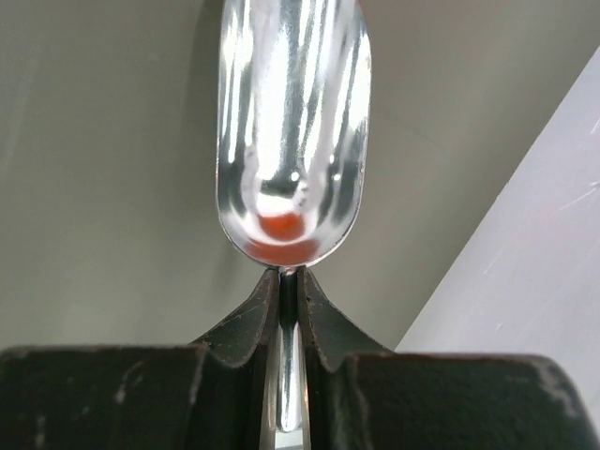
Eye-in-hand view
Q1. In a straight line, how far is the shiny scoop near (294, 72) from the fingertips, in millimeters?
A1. Around 78 millimeters.

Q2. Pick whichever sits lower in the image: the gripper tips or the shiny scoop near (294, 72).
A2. The gripper tips.

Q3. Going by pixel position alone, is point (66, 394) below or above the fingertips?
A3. Below.

